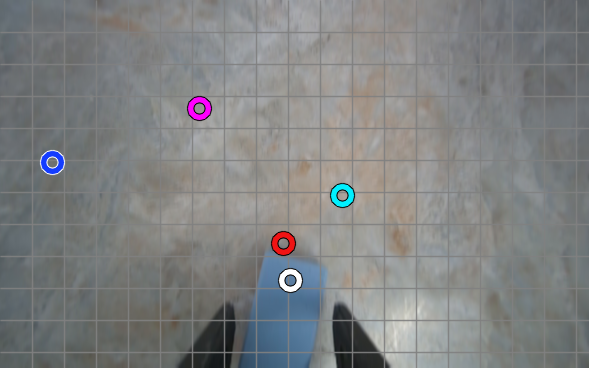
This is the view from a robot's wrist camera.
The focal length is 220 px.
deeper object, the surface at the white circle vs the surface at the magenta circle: The surface at the magenta circle.
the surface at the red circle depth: 109mm.
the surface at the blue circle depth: 100mm.
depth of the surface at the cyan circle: 118mm.
